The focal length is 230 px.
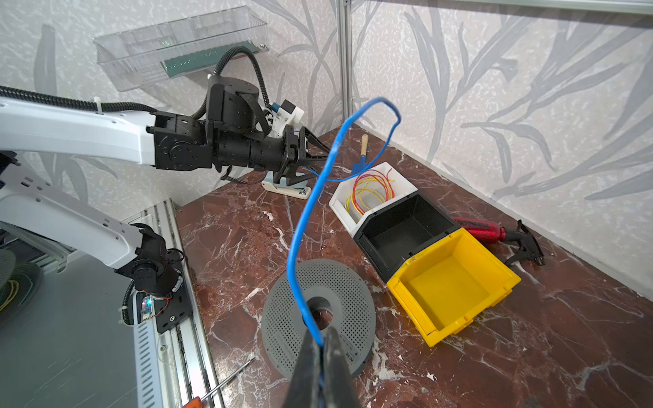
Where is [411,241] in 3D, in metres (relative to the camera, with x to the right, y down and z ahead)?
(0.219, 0.080, 0.541)

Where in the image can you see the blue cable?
(306,211)

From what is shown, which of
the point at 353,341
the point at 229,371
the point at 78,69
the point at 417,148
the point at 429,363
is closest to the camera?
the point at 353,341

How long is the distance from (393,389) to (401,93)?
27.77 inches

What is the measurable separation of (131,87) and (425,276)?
72.0 cm

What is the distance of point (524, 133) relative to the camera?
49.2 cm

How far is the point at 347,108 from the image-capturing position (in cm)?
93.7

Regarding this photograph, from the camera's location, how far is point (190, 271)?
0.570m

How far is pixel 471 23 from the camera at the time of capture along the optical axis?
484 millimetres

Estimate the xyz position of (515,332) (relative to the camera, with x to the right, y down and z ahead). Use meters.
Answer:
(0.348, 0.208, 0.404)

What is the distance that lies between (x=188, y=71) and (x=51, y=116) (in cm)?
33.1

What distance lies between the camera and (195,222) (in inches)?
26.72

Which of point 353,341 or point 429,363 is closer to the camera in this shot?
point 353,341

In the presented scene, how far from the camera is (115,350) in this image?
47.0 centimetres

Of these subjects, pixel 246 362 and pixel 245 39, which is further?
pixel 245 39

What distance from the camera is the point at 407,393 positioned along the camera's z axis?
1.214ft

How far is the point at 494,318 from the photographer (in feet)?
1.382

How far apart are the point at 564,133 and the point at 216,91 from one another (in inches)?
24.70
